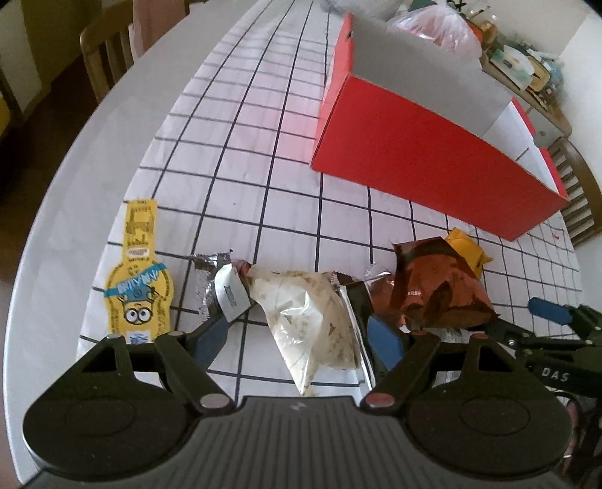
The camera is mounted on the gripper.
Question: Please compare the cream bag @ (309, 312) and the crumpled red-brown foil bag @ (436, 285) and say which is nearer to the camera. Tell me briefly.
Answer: Should be the cream bag.

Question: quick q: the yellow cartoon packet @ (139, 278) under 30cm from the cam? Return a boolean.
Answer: true

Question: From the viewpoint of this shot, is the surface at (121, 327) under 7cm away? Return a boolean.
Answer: false

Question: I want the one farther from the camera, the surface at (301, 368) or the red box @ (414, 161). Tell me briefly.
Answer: Probably the red box @ (414, 161).

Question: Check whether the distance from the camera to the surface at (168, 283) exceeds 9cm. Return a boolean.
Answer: true

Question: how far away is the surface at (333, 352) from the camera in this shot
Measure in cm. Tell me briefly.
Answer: 15.4cm, roughly.

